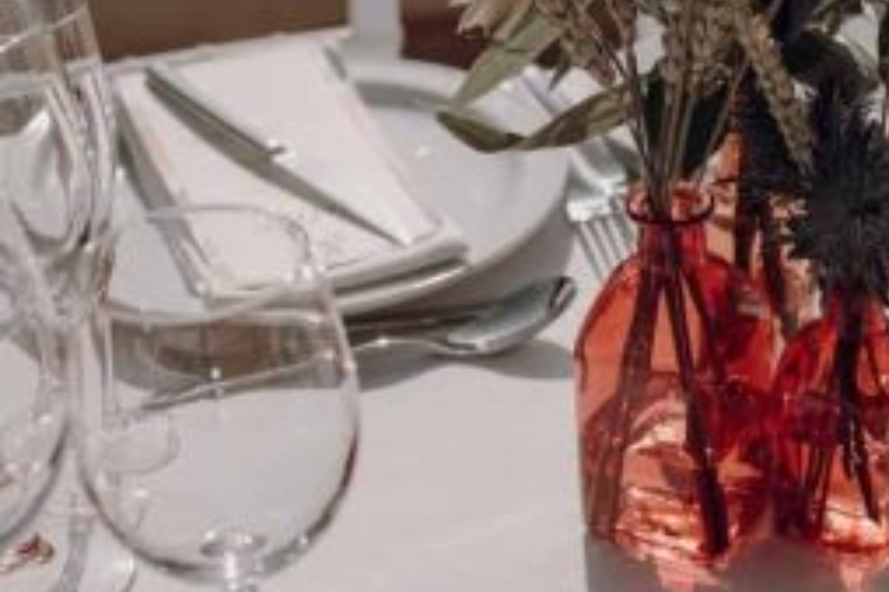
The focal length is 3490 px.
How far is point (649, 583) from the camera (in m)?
1.108
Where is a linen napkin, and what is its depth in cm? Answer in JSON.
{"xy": [320, 145], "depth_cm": 131.6}
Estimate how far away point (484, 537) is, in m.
1.130
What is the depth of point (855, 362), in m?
1.090
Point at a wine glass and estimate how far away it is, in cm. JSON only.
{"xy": [236, 481], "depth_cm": 99.8}
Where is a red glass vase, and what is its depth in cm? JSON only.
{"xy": [673, 394], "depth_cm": 109.9}
